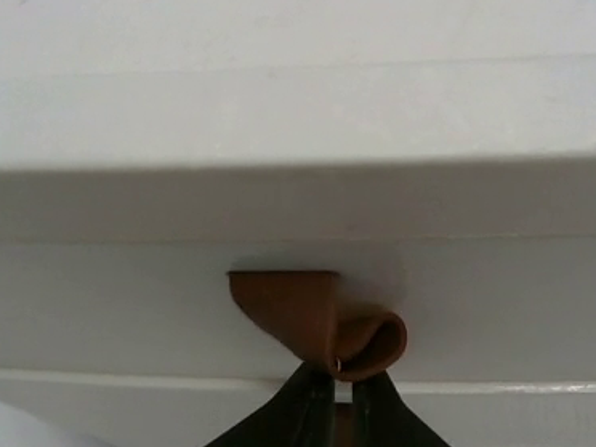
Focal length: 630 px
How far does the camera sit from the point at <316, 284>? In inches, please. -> 4.3 in
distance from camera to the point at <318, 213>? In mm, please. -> 91 mm
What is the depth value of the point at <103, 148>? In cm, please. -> 8.7 cm
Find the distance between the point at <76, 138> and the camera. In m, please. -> 0.088 m
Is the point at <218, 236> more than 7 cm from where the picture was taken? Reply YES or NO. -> YES
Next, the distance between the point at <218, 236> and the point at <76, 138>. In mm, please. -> 25 mm
